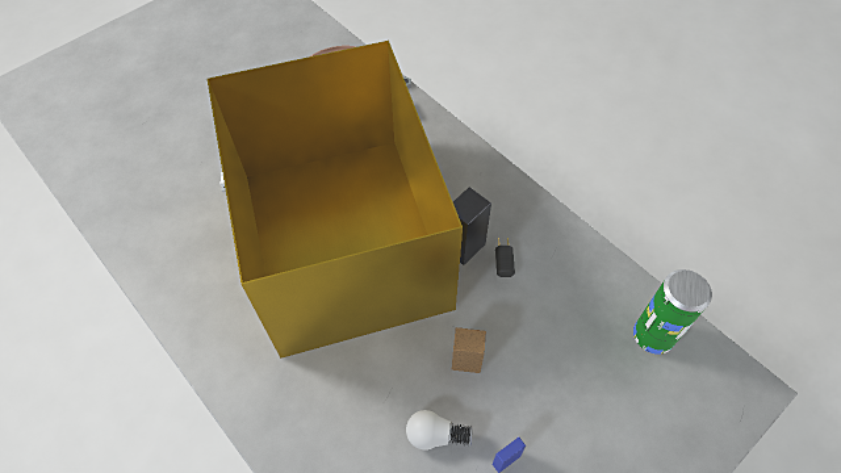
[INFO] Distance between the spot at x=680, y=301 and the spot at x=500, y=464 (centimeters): 26.8
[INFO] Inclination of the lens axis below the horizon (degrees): 58
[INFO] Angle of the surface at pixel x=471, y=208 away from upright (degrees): 89
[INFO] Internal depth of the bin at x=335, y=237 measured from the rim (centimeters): 20.1
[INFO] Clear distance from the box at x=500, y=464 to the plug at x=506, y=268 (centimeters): 22.7
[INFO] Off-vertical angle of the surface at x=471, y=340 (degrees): 90
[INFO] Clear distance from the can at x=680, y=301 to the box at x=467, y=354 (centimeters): 19.6
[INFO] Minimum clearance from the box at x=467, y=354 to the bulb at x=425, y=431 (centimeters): 6.5
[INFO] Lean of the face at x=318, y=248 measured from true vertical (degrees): 90
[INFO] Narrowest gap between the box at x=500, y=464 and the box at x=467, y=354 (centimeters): 9.8
